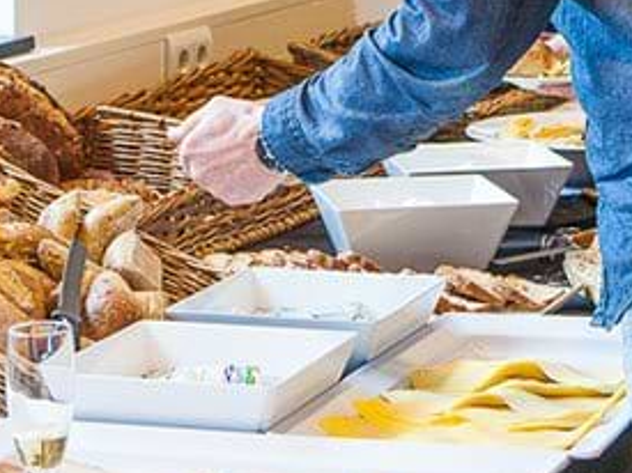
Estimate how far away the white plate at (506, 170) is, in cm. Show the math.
Opposite edges: (388, 159), (546, 224)
Physical span ≈ 22.1 cm
Span in the image = √((546 − 388)² + (224 − 159)²) = 171 px
Focal length ≈ 2320 px
Depth = focal length × physical span / span in the image = 2320 × 22.1 / 171 = 299.8 cm
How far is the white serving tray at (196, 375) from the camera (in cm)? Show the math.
Opposite edges: (76, 361), (343, 377)
Physical span ≈ 23.2 cm
Span in the image = √((343 − 76)² + (377 − 361)²) = 267 px
Depth = focal length × physical span / span in the image = 2320 × 23.2 / 267 = 201.6 cm
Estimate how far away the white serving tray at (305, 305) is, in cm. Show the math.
Opposite edges: (169, 309), (429, 321)
Physical span ≈ 25.6 cm
Span in the image = √((429 − 169)² + (321 − 309)²) = 260 px
Depth = focal length × physical span / span in the image = 2320 × 25.6 / 260 = 228.4 cm
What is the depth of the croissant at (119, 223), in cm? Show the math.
Opposite edges: (88, 247), (145, 201)
Physical span ≈ 7.4 cm
Span in the image = √((145 − 88)² + (247 − 201)²) = 73 px
Depth = focal length × physical span / span in the image = 2320 × 7.4 / 73 = 235.2 cm
